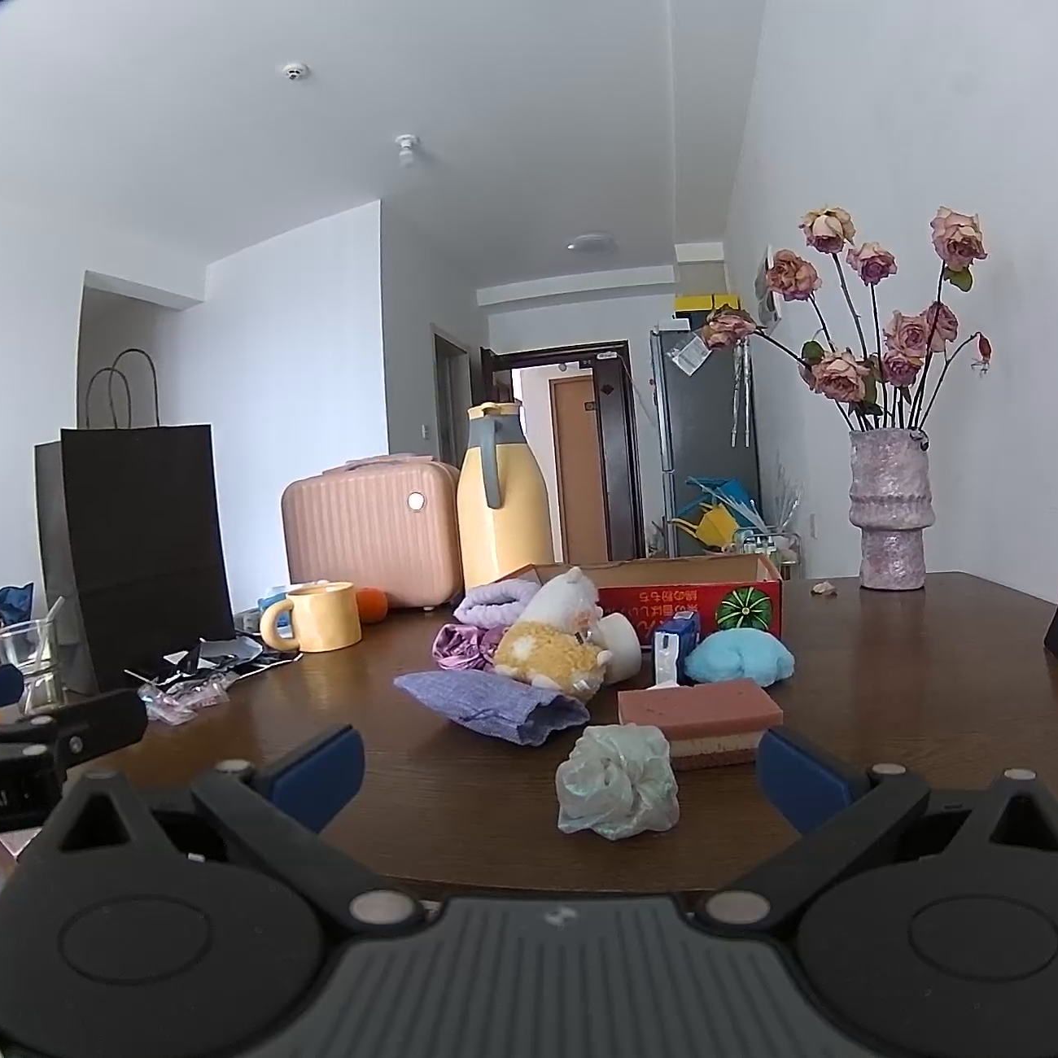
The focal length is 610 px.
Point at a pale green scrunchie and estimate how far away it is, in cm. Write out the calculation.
Pixel: (618, 781)
Edge pixels: (555, 786), (675, 779)
Size in the image = √((675 - 555)² + (786 - 779)²) = 120 px
Real size ≈ 6.0 cm
Distance from the camera = focal length × real size / size in the image = 610 × 6.0 / 120 = 30.5 cm
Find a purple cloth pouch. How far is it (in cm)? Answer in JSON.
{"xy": [492, 704], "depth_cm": 42.3}
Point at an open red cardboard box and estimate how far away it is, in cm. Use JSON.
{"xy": [688, 593], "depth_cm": 60.4}
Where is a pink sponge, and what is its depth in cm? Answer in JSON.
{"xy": [696, 708], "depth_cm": 37.9}
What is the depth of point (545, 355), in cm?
501.7
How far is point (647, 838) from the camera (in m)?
0.292
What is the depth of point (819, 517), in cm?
207.2
